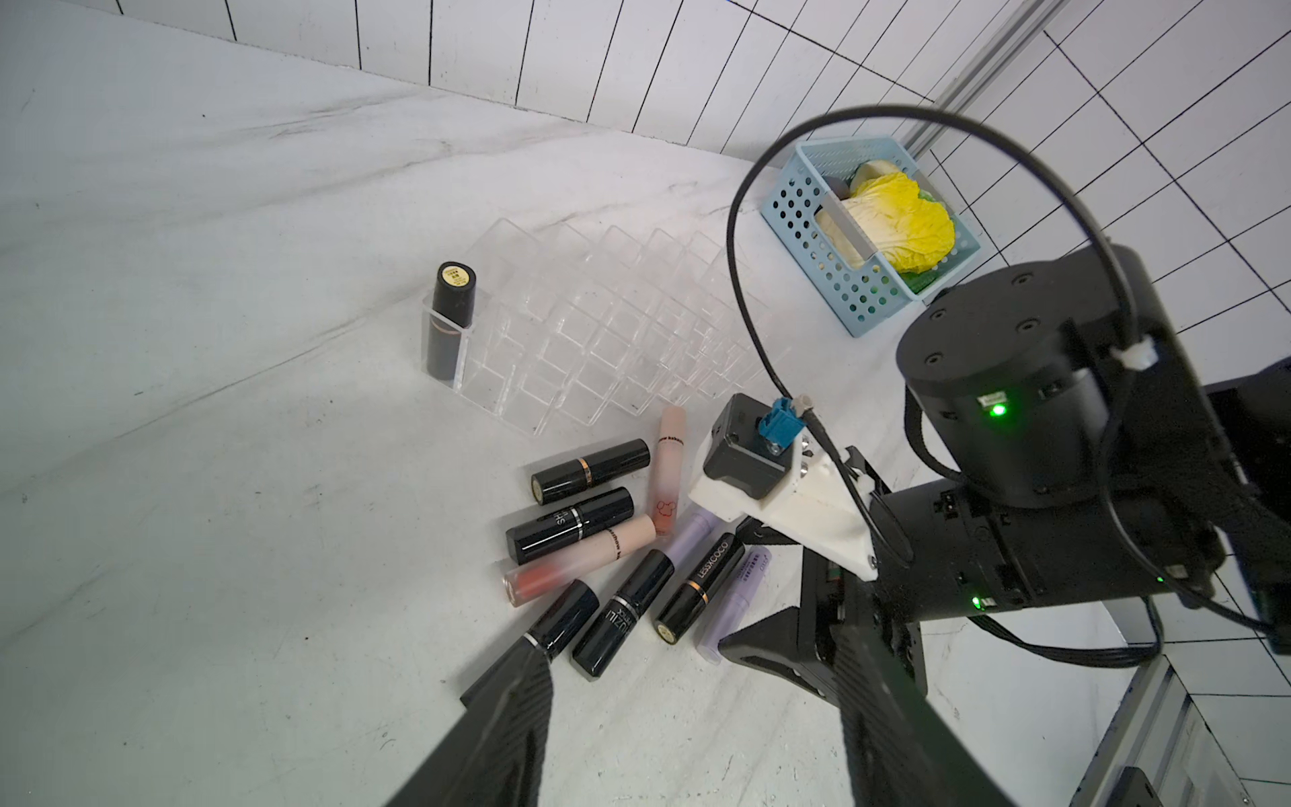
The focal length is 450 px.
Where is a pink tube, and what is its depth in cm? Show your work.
Location: (670, 452)
Edge pixels: (659, 535), (675, 406)
Apparent span = sqrt((675 - 659)^2 + (535 - 406)^2) = 130 px
Real span: about 9.1 cm
Depth = focal length * real span / apparent span = 450 * 9.1 / 130 = 31.5 cm
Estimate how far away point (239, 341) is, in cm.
24.1
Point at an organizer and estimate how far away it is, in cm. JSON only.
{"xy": [607, 323], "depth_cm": 36.5}
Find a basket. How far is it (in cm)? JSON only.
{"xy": [867, 292], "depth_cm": 48.9}
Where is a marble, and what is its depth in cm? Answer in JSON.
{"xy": [257, 497], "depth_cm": 21.7}
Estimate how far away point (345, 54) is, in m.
0.368
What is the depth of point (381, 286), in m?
0.290
